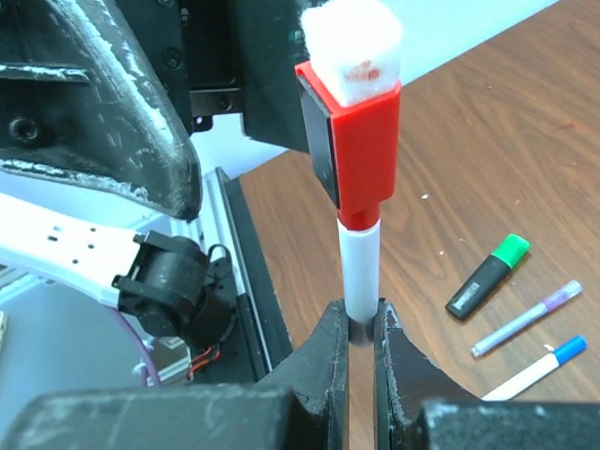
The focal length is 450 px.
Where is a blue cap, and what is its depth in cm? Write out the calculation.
Location: (574, 346)
Opposite edges: (557, 357), (585, 339)
Apparent span = √((585 - 557)² + (357 - 339)²) = 33 px
True span ≈ 2.9 cm
Depth = focal length · true span / apparent span = 450 · 2.9 / 33 = 39.5 cm
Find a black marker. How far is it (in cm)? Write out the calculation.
Location: (509, 253)
Opposite edges: (452, 315), (523, 238)
Apparent span = √((523 - 452)² + (315 - 238)²) = 105 px
True span ≈ 10.7 cm
Depth = focal length · true span / apparent span = 450 · 10.7 / 105 = 45.9 cm
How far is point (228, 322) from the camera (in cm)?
51.1
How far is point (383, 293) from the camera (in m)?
0.489
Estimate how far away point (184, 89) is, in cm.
14.8
